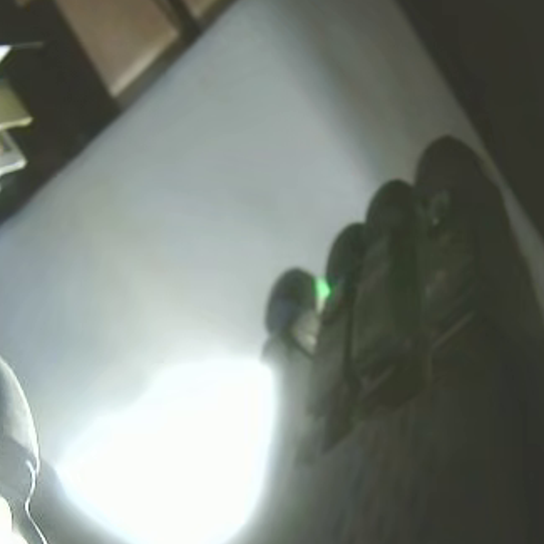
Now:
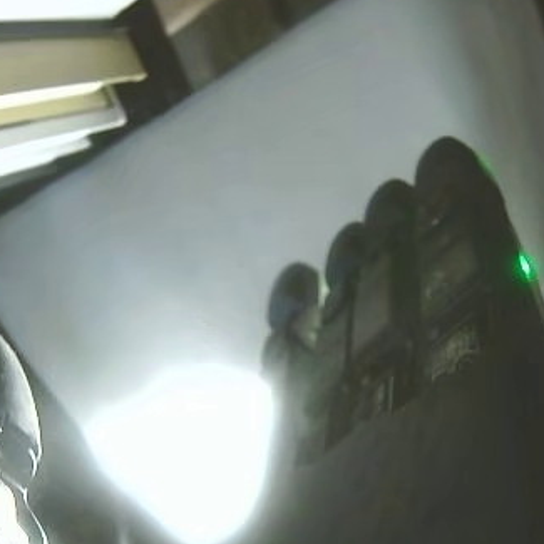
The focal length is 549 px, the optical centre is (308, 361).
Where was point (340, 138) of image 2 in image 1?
[238, 155]
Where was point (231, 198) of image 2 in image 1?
[153, 224]
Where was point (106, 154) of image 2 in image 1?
[35, 199]
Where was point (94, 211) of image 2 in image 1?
[33, 254]
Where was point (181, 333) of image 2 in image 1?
[131, 359]
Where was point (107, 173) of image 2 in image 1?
[39, 216]
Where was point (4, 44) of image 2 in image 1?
out of view
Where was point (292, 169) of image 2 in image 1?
[201, 190]
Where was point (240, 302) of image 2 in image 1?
[178, 321]
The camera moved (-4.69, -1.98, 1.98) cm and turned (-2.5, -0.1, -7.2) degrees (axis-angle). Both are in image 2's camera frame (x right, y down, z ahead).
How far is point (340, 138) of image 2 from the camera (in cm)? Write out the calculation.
Match in image 1: (238, 155)
Lens distortion: small
Without the rotation = (238, 155) rotated by (2.5, 0.1, 7.2) degrees = (266, 120)
Parallax in x = 266 - 340 = -74 px
Pixels from centre = 266 - 308 = -42 px
Depth = (focal length * move right - pixels from centre * move ahead) / parallax = (549 * (-4.69) - (-42) * 1.98) / (-74) = (-2574.81 - (-83.16)) / (-74) = -2491.65 / (-74) = 33.7 cm
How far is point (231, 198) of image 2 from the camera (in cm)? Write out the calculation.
Match in image 1: (153, 224)
Lens distortion: small
Without the rotation = (153, 224) rotated by (2.5, 0.1, 7.2) degrees = (172, 180)
Parallax in x = 172 - 231 = -59 px
Pixels from centre = 172 - 308 = -136 px
Depth = (focal length * move right - pixels from centre * move ahead) / parallax = (549 * (-4.69) - (-136) * 1.98) / (-59) = (-2574.81 - (-269.28)) / (-59) = -2305.53 / (-59) = 39.1 cm
